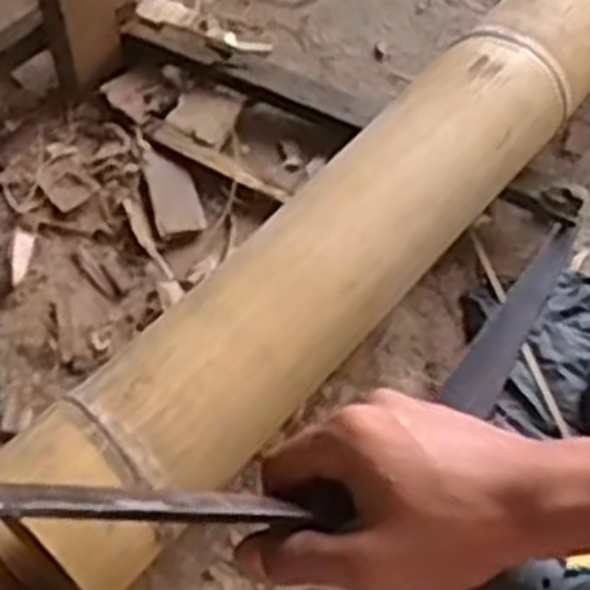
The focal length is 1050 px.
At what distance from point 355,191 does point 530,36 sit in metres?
0.219

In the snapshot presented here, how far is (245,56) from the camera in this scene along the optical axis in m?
0.992

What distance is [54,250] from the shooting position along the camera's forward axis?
3.025ft

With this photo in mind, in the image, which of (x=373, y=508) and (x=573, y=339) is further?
(x=573, y=339)

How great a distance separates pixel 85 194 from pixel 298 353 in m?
0.322

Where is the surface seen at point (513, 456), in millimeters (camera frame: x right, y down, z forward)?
(85, 62, 412)

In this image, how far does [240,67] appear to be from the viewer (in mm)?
973

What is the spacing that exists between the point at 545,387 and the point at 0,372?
17.33 inches

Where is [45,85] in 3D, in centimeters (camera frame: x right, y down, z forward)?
(-23.9, -20.1, 101.3)

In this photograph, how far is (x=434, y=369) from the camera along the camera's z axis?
0.882 metres

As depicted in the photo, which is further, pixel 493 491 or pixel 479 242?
pixel 479 242

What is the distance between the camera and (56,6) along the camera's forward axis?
0.916m

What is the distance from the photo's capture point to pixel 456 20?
1056mm

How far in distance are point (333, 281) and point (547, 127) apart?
0.845 feet

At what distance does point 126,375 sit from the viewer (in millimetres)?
712

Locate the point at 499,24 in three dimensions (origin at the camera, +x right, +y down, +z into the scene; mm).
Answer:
(177, -234, 878)

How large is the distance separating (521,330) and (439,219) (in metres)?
0.164

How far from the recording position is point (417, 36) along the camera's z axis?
104.8 centimetres

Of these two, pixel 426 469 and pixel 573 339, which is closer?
pixel 426 469

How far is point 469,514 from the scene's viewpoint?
40.1cm

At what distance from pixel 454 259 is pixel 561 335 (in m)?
0.114
